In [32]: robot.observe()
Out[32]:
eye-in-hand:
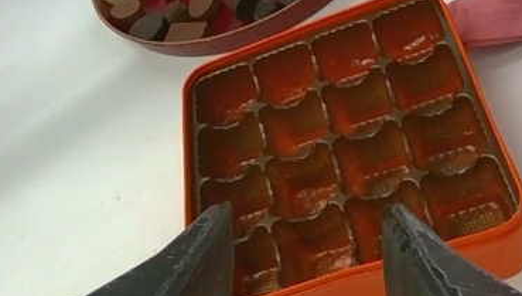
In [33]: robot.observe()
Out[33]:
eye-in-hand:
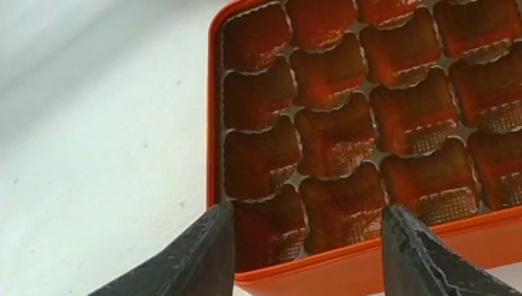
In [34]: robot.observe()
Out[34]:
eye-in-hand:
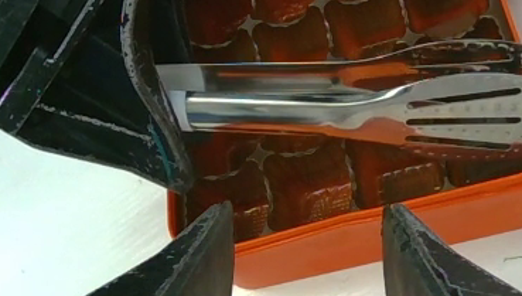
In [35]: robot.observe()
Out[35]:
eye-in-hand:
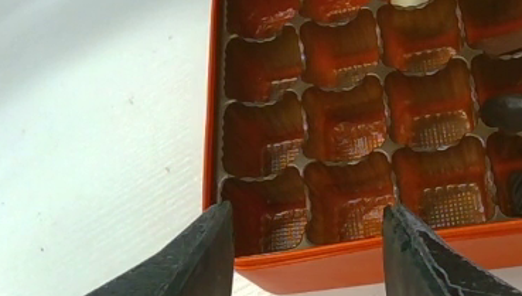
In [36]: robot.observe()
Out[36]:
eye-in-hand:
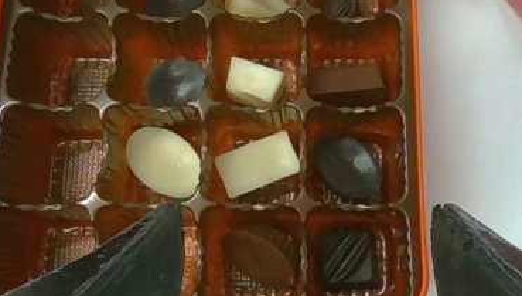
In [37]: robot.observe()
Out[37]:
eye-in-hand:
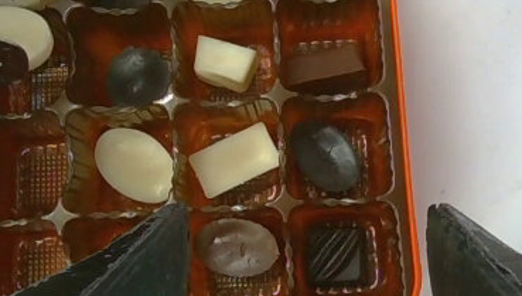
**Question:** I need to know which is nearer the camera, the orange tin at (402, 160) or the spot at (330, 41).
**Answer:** Comparing the orange tin at (402, 160) and the spot at (330, 41), the smaller distance from the camera belongs to the orange tin at (402, 160).

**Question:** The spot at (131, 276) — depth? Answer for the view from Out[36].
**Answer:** The distance between the lens and the spot at (131, 276) is 0.107 m.

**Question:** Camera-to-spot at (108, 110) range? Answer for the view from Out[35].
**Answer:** In camera coordinates, the spot at (108, 110) has a depth of 0.429 m.

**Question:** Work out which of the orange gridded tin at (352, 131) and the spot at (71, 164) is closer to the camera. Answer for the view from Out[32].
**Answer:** The nearer to the camera, of the orange gridded tin at (352, 131) and the spot at (71, 164), is the orange gridded tin at (352, 131).

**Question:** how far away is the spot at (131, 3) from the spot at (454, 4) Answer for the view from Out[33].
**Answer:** The spot at (131, 3) lies at a distance from the spot at (454, 4) of about 0.305 m.

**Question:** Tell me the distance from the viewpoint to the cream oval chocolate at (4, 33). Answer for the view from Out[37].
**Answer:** Relative to the camera, the cream oval chocolate at (4, 33) sits at a depth of 0.236 m.

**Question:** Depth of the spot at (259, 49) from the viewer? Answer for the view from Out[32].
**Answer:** The spot at (259, 49) lies at roughly 0.415 m from the camera.

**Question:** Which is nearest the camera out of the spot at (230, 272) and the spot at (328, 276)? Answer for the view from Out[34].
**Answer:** Of the two, the spot at (230, 272) and the spot at (328, 276), the one nearest the camera is the spot at (230, 272).

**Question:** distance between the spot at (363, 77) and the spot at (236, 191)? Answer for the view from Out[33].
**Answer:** Straight-line distance, the spot at (363, 77) to the spot at (236, 191): 0.098 m.

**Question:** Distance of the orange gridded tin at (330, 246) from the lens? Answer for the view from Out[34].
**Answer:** The orange gridded tin at (330, 246) lies at roughly 0.285 m from the camera.

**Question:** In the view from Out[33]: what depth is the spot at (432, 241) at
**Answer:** The picture puts the spot at (432, 241) at a depth of 0.113 m.

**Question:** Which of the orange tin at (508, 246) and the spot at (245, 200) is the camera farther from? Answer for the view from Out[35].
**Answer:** Between the orange tin at (508, 246) and the spot at (245, 200), the one lying at greater depth is the spot at (245, 200).

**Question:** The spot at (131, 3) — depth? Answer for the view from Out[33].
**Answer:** Looking through the camera, the spot at (131, 3) is about 0.538 m away.

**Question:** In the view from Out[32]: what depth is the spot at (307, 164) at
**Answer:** The depth at the spot at (307, 164) is 0.371 m.

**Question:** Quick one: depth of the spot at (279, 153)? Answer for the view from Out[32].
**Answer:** The spot at (279, 153) has a depth from the camera of 0.387 m.

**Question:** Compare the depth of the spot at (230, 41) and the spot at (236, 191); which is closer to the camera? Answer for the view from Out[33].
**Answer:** Of the spot at (236, 191) and the spot at (230, 41), the one nearer the lens is the spot at (236, 191).

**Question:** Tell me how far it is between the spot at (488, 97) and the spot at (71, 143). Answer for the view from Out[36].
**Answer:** Straight-line distance, the spot at (488, 97) to the spot at (71, 143): 0.206 m.

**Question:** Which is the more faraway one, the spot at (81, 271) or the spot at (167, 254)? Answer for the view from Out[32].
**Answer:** Seen from the camera, of the spot at (81, 271) and the spot at (167, 254) the further one is the spot at (81, 271).

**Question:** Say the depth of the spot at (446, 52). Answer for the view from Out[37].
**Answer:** The spot at (446, 52) has a depth from the camera of 0.289 m.

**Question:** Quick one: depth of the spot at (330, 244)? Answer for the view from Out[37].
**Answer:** The spot at (330, 244) has a depth from the camera of 0.259 m.

